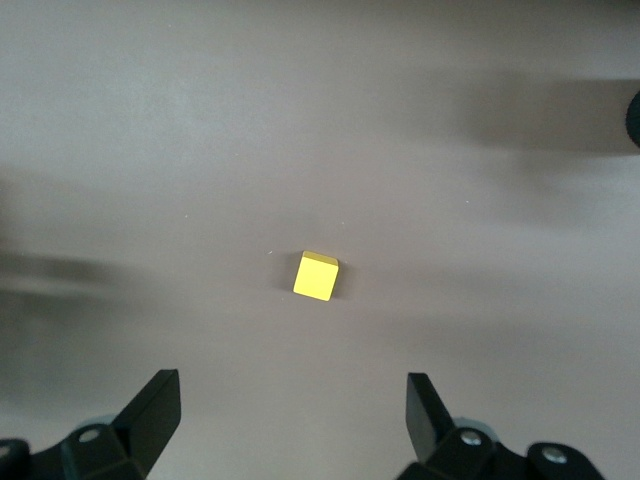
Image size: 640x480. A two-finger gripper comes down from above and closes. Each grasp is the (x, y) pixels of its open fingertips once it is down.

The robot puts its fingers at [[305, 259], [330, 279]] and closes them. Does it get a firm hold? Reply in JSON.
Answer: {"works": false, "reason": "too_narrow"}

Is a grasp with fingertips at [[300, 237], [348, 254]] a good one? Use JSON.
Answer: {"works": false, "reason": "slips"}

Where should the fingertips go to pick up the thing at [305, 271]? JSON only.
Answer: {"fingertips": [[292, 266], [341, 279]]}

